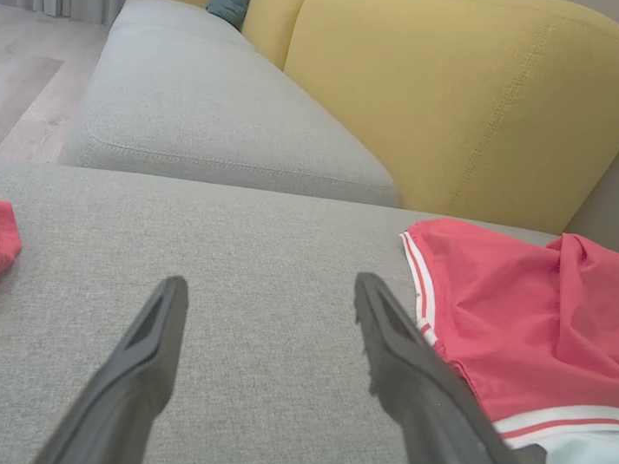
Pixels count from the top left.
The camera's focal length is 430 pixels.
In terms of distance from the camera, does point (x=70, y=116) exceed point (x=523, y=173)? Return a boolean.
True
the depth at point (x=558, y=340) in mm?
312 mm.
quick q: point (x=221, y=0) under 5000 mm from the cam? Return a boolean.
True
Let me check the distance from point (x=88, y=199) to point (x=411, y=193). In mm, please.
606 mm.
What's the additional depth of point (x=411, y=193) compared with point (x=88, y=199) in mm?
471 mm.
